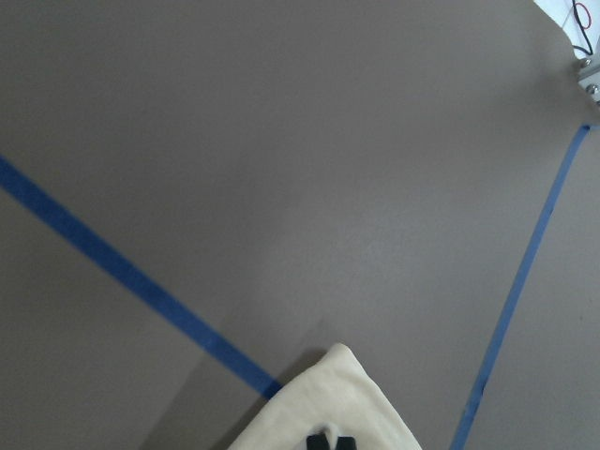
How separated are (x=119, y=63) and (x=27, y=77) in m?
0.042

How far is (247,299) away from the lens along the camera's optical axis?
0.222 metres

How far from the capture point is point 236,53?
251mm

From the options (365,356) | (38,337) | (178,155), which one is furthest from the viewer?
(365,356)

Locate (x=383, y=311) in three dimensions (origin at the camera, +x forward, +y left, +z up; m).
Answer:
(0.258, -0.049, -0.050)

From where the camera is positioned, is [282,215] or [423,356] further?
[423,356]

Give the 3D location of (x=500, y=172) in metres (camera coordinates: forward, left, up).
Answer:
(0.336, -0.154, 0.043)

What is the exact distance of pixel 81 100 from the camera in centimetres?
20.6

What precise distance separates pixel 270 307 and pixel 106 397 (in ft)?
0.276

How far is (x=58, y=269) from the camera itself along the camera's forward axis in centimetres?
18.7

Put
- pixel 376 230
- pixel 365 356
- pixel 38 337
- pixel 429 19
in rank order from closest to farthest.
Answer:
pixel 38 337
pixel 365 356
pixel 376 230
pixel 429 19

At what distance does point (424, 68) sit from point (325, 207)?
146 millimetres

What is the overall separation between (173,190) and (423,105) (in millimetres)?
192

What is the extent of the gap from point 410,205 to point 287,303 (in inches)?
4.36

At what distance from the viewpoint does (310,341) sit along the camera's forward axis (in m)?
0.232

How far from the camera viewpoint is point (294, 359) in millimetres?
225

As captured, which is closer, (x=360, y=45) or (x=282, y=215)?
(x=282, y=215)

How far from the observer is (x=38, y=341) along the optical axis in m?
0.178

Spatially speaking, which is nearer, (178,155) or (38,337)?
(38,337)

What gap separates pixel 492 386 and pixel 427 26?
0.264 metres

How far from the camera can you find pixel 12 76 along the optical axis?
19.5cm

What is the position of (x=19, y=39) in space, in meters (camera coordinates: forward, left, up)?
(0.199, 0.129, 0.086)

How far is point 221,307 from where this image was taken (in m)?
0.215
